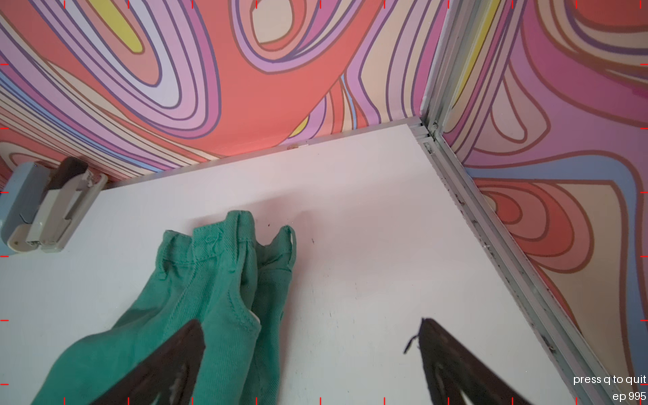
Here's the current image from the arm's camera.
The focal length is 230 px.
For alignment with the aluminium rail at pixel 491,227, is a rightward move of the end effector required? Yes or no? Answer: yes
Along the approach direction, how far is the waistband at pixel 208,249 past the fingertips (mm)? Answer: 139
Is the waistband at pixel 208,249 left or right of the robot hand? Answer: left
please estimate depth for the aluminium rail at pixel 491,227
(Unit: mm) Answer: 321
